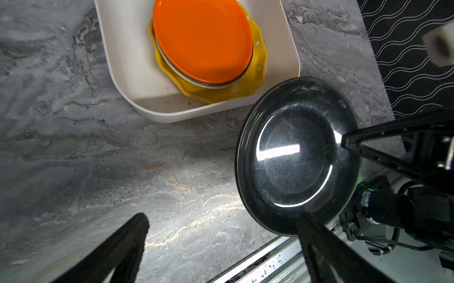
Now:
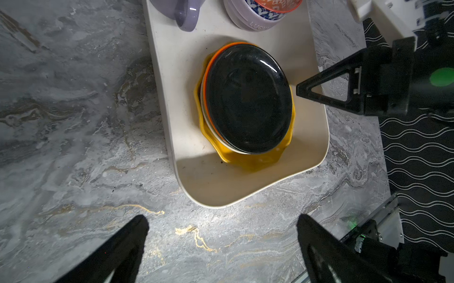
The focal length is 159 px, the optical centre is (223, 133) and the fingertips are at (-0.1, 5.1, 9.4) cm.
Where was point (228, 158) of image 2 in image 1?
[194, 97]
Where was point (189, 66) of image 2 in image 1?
[147, 11]
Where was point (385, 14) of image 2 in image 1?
out of view
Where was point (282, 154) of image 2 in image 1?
[258, 87]
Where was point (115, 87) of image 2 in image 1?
[73, 31]
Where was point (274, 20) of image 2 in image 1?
out of view
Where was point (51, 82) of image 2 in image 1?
[11, 25]
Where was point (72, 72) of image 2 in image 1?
[31, 18]
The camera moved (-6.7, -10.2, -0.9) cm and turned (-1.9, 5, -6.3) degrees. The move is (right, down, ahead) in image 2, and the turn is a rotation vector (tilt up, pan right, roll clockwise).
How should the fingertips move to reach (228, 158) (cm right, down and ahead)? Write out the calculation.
In image 1: (194, 97)
Lens distortion: small
Corrected for the turn = (194, 97) rotated by (1.9, -5, 6.3) degrees = (184, 87)
Shift in y = 87 − 158 = -71 px
Pixels from centre = 87 − 133 = -46 px
Depth = (focal length × move down − pixels from centre × move ahead) ÷ shift = (159 × (-10.2) − (-46) × (-0.9)) ÷ (-71) = (-1621.8 − 41.4) ÷ (-71) = -1663.2 ÷ (-71) = 23.4 cm
Right of the camera ≈ 0.7 cm
Down from the camera ≈ 3.4 cm
From the fingertips = (right, down, depth) − fingertips = (0.7, 3.4, 23.4) − (-0.1, 5.1, 9.4) = (0.8, -1.7, 14.0) cm
Between the fingers? no
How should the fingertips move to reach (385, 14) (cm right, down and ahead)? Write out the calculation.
In image 1: out of view, so can't triangulate
Estimated depth ≈ 17.3 cm
Right of the camera ≈ 17.7 cm
Down from the camera ≈ -12.2 cm
From the fingertips = (right, down, depth) − fingertips = (17.7, -12.2, 17.3) − (-0.1, 5.1, 9.4) = (17.8, -17.3, 7.9) cm
Between the fingers? no
